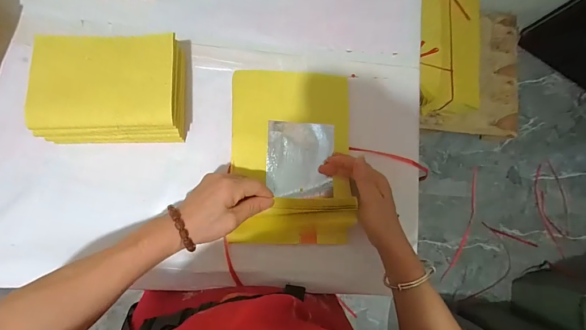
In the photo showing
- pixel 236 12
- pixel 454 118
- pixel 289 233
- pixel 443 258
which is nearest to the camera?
pixel 289 233

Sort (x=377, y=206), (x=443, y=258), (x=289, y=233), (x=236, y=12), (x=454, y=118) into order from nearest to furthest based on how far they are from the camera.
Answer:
(x=377, y=206) → (x=289, y=233) → (x=236, y=12) → (x=454, y=118) → (x=443, y=258)

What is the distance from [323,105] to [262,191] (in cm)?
15.4

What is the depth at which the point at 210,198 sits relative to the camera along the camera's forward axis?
0.33m

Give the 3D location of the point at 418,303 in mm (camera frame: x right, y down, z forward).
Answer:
(138, 152, 351)

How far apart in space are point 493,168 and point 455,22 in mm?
674

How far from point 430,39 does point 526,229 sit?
1.06m

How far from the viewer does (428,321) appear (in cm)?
34.3

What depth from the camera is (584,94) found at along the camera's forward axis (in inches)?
64.27

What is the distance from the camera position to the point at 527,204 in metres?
1.49

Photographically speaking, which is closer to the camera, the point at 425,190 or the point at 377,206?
the point at 377,206

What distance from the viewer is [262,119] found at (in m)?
0.43

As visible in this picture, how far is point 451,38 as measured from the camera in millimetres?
1204

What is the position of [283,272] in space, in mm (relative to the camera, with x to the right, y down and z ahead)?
(-14, 152, 453)

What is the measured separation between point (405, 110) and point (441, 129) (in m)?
1.01

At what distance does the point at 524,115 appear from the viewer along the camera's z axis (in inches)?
63.65

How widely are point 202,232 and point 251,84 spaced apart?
0.21 meters

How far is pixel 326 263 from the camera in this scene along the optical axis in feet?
1.55

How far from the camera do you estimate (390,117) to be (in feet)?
1.47

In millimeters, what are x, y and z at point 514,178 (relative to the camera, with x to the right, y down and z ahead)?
(1028, 64, 1487)

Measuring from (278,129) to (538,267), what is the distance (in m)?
1.63

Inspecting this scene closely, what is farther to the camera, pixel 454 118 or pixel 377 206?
pixel 454 118
